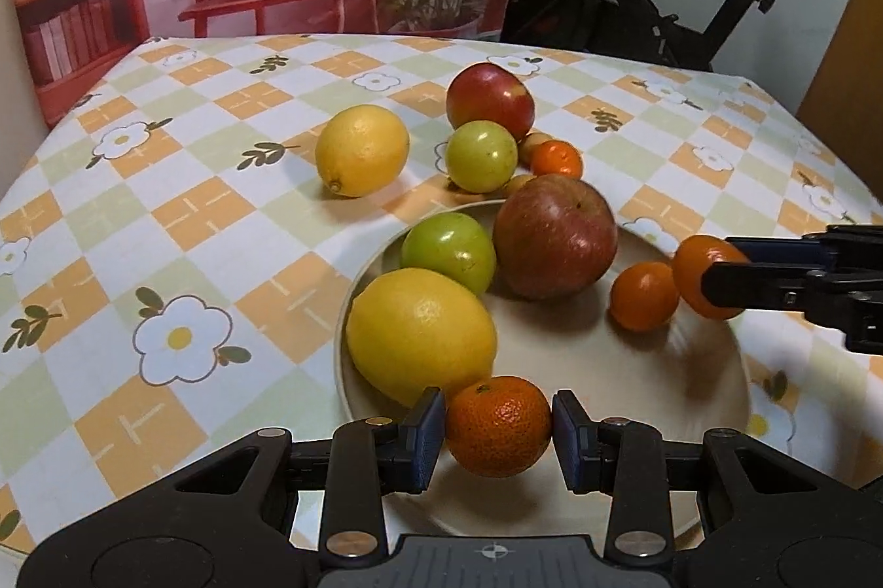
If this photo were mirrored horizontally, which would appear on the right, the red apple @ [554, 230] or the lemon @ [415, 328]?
the lemon
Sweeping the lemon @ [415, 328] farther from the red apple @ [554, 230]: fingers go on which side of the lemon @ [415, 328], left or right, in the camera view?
right
